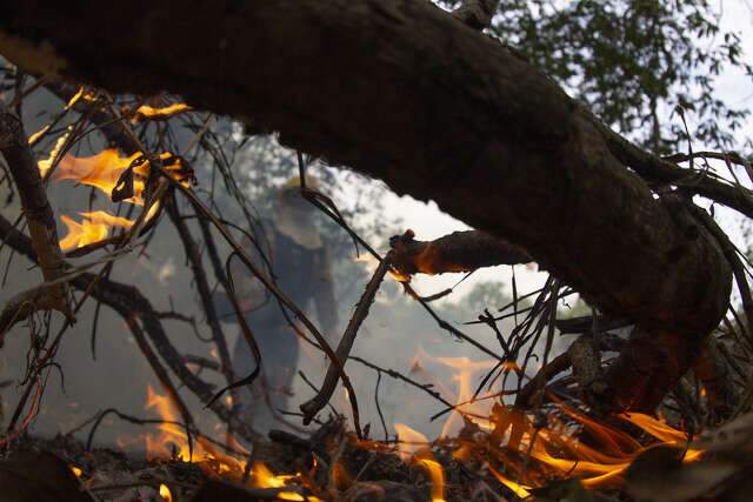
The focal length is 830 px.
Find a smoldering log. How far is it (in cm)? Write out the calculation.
Pixel: (454, 253)
Endpoints: (393, 254), (526, 252)
Size in pixels = sqrt((526 - 393)**2 + (254 - 252)**2) = 133 px
Actual size ~ 18.2 cm
Depth = focal length * actual size / size in pixels = 830 * 18.2 / 133 = 113.6 cm
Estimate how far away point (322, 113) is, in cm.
64.7
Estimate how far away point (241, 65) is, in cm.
63.1
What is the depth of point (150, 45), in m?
0.630
